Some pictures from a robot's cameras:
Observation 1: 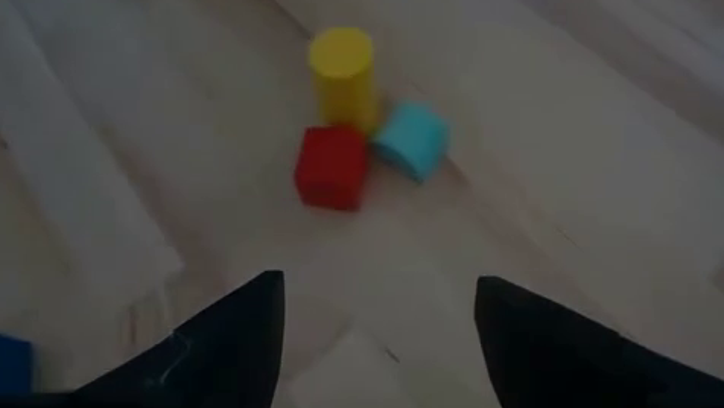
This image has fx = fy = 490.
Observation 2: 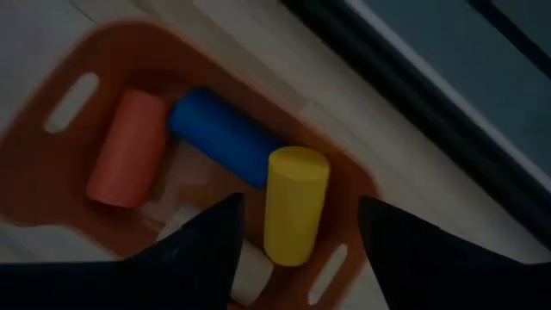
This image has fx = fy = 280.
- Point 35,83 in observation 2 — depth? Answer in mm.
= 176
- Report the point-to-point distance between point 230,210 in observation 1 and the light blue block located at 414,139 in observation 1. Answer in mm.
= 103
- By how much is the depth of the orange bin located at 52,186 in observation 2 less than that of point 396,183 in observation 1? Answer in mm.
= 128
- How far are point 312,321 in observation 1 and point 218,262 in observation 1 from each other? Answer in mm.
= 58
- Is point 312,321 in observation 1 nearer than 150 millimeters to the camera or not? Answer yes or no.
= No.
